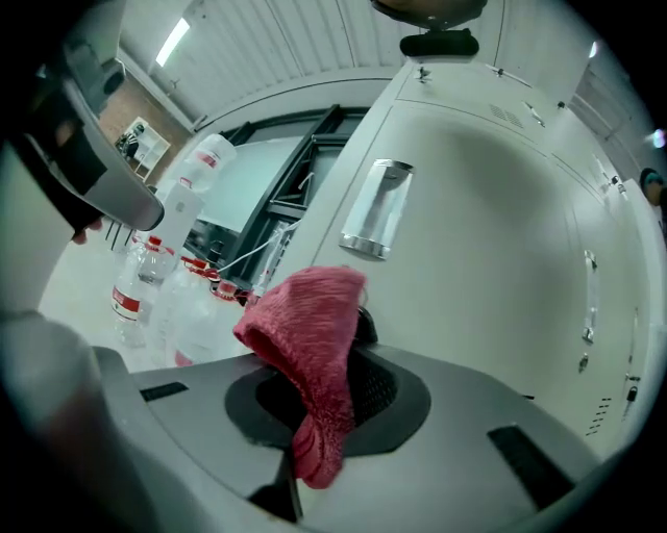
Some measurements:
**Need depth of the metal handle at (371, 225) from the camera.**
13.0 cm.

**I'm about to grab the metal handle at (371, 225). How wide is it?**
4.2 cm.

